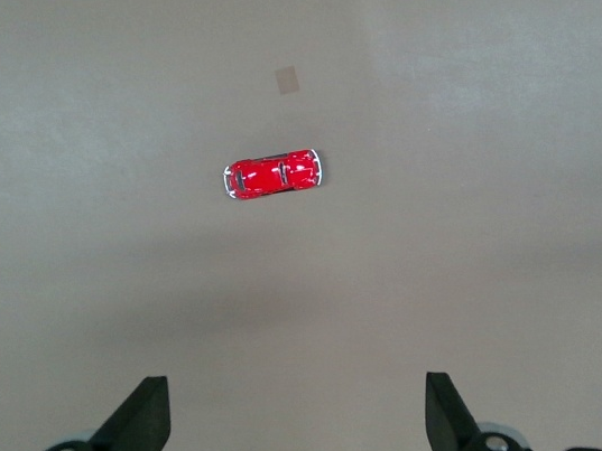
How far off is the point at [259, 165] from whoever took this picture? (in centimeters)
51.2 cm, roughly.

Could you work out the distance between the point at [240, 21] and the point at [179, 229]? (in centimeters)
I get 26.1 cm.

Report the depth value at the point at [303, 296]. (in centimeters)
That's 55.7 cm.

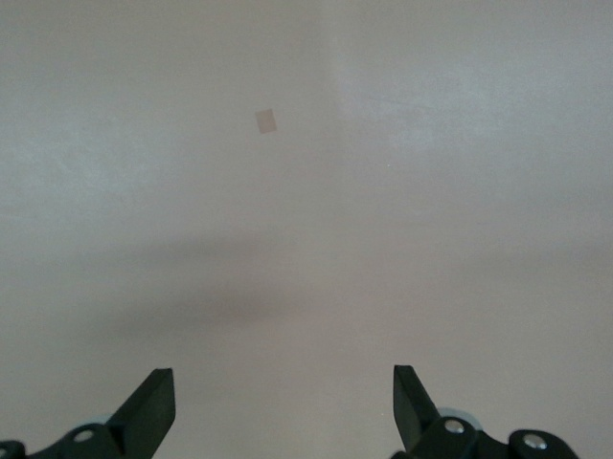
How far off is the point at [156, 47] from whoever took this picture? (in centimeters)
48.8 cm, roughly.

Could you work out the distance between the point at [407, 273] and the point at [37, 442]? (in centimeters)
I get 63.7 cm.

Report the depth value at the point at [48, 132]. (in centimeters)
That's 50.8 cm.

